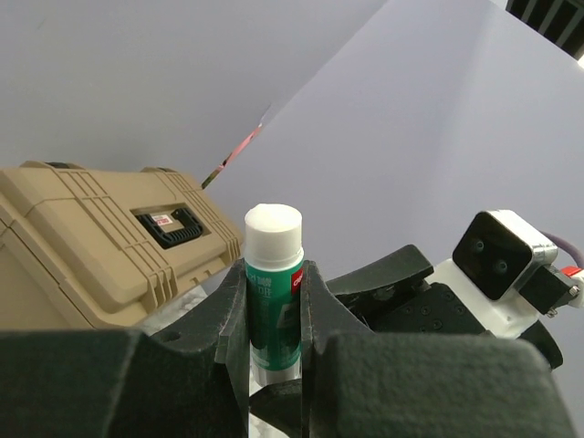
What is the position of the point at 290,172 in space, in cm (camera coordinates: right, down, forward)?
(-1.1, -13.0, 91.0)

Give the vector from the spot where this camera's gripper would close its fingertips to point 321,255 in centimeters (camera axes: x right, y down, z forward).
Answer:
(7.1, 6.0, 71.8)

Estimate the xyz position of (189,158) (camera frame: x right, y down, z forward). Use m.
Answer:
(-0.259, -0.160, 0.876)

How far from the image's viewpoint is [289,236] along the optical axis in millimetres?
111

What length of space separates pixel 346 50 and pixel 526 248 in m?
0.81

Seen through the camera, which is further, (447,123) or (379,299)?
(447,123)

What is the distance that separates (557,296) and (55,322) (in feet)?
1.56

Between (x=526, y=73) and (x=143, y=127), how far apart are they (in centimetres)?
78.0

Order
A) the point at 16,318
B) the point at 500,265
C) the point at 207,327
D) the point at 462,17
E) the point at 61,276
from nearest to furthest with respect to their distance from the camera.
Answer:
the point at 207,327, the point at 500,265, the point at 61,276, the point at 16,318, the point at 462,17

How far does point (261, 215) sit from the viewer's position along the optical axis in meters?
0.11

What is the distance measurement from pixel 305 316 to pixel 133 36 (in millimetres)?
611

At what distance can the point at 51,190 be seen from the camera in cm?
41.7

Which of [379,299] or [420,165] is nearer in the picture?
[379,299]

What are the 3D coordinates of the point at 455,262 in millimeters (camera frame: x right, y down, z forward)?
(102, 25, 227)

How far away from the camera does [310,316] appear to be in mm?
88

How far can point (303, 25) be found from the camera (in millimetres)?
756

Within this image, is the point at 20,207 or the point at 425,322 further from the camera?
the point at 20,207

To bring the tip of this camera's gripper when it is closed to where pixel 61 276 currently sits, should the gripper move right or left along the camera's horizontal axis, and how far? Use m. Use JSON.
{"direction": "left", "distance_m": 0.249}

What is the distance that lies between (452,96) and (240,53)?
45.9 centimetres

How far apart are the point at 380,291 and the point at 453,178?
25.51 inches

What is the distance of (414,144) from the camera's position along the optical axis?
2.617 feet

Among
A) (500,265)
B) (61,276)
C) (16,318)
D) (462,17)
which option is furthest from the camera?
(462,17)

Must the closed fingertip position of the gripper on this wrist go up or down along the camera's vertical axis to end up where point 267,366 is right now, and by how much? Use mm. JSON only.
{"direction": "down", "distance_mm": 35}

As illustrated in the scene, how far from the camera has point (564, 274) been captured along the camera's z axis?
7.66 inches

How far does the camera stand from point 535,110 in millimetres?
711

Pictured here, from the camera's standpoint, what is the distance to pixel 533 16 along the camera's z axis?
2.42 meters

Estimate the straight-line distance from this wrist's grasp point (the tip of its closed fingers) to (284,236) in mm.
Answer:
42
